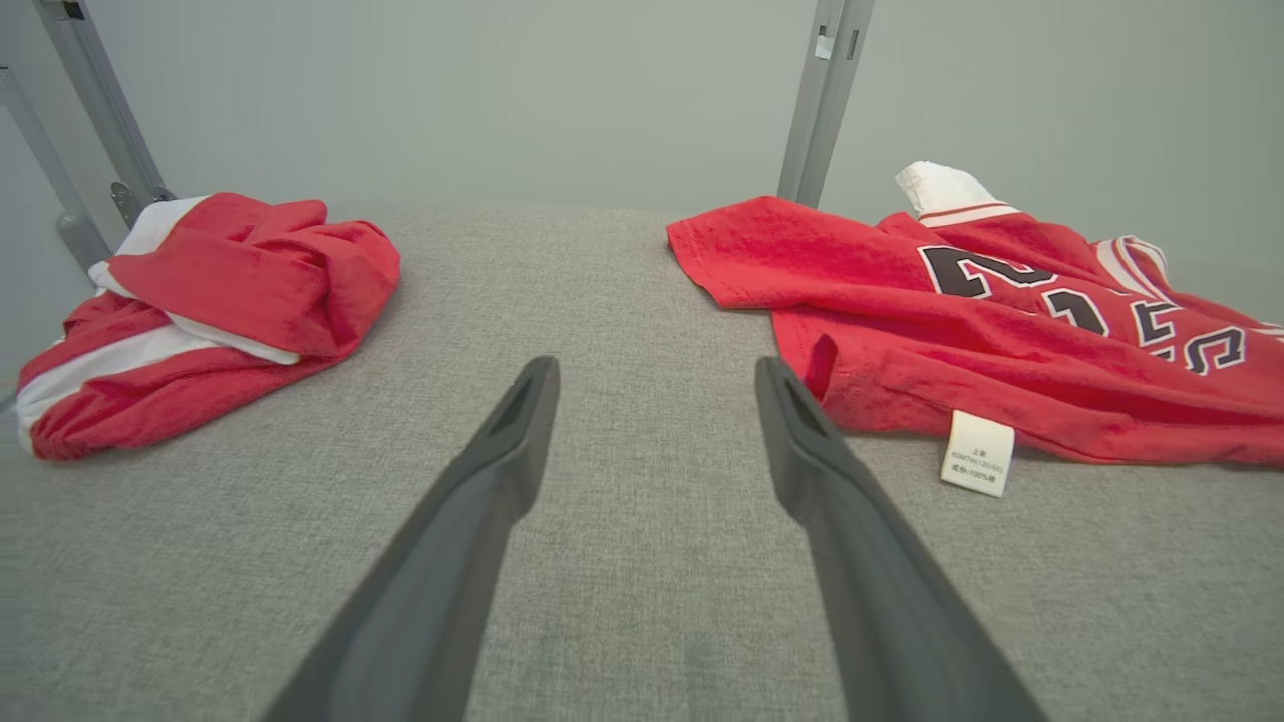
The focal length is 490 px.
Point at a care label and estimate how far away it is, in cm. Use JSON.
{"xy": [977, 454], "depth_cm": 20.4}
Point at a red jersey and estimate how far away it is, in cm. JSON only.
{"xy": [902, 331], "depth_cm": 27.6}
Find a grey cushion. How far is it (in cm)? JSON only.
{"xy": [622, 561], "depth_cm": 17.6}
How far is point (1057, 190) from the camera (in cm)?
72.7
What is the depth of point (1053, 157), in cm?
70.0
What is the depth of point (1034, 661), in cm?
15.6
